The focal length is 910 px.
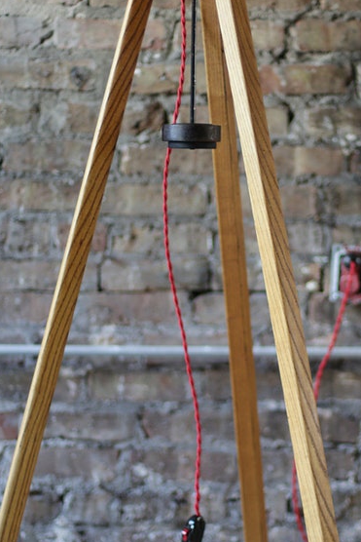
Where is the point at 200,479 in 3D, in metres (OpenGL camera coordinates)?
(0.04, -0.42, -1.85)

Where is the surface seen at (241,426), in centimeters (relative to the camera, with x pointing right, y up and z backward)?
(10, -26, -155)

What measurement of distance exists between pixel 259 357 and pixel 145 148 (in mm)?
474

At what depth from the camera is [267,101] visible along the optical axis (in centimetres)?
182

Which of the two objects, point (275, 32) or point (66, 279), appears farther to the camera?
point (275, 32)

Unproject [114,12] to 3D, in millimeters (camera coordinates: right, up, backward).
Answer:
(-129, 511, -1834)

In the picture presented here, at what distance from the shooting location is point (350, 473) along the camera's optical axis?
1.83 m

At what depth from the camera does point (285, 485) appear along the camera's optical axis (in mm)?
1846

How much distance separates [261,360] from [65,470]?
0.45 m

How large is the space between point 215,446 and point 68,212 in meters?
0.55

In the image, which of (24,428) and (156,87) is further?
(156,87)

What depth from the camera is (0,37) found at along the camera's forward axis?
1853 millimetres

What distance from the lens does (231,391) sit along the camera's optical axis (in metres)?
1.78

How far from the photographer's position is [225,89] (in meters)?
1.50

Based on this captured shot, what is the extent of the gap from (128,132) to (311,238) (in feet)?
1.38

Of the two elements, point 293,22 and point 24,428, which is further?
point 293,22

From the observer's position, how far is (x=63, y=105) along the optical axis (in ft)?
6.06

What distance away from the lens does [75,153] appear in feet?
6.06

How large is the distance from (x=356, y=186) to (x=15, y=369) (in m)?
0.78

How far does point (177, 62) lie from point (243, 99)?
1.95ft

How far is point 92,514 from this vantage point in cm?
186
